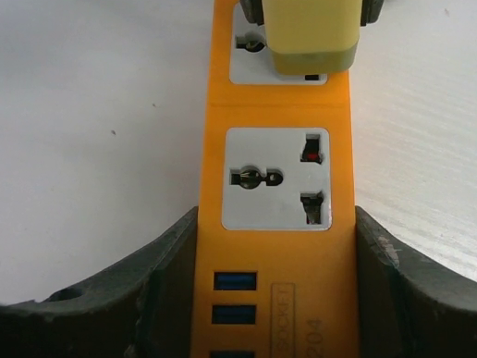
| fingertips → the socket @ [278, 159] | 3.0 centimeters |
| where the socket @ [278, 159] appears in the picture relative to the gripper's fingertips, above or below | above |
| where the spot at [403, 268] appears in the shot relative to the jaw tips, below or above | below |
